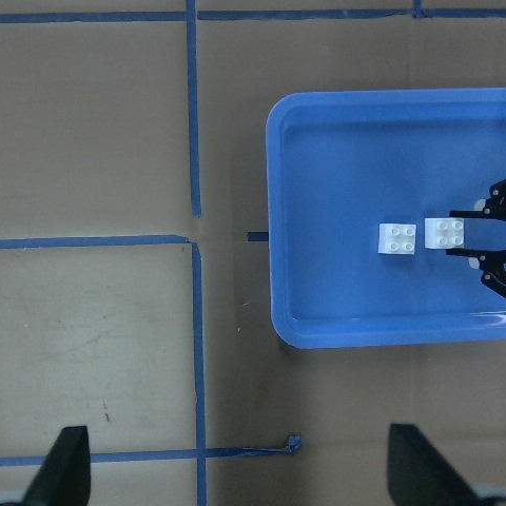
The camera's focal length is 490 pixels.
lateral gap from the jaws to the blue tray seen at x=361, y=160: right by 6.2 inches
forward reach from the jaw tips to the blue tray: 15.4 inches
